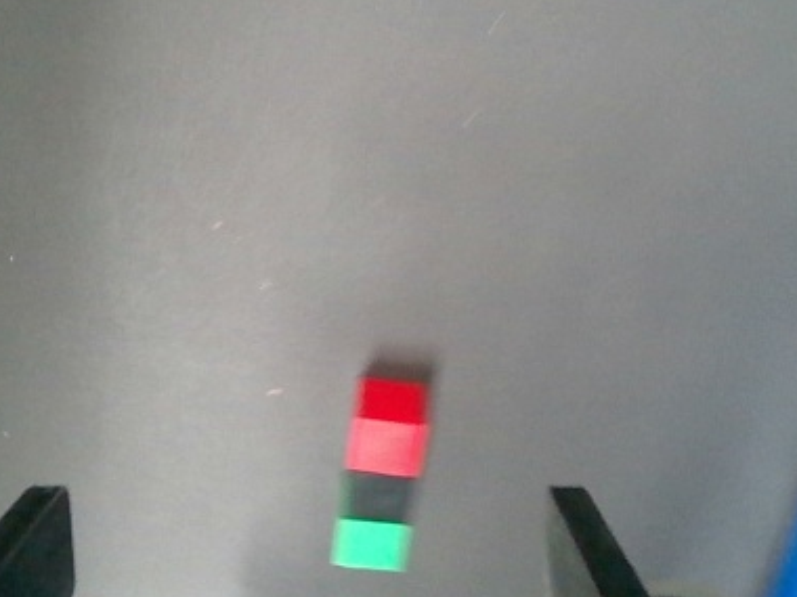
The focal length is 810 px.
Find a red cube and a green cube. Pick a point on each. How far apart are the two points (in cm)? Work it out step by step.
Red cube: pixel (389, 432), depth ≈ 39.8 cm
Green cube: pixel (365, 543), depth ≈ 43.7 cm
Difference in the image plane ≈ 7.1 cm
Depth difference = 43.7 − 39.8 = 3.9 cm
Straight-line distance = √(difference in the image plane² + depth difference²) = √(7.1² + 3.9²) = 8.1 cm
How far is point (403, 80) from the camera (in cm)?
36.5
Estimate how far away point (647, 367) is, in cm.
42.5
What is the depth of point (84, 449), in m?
0.445
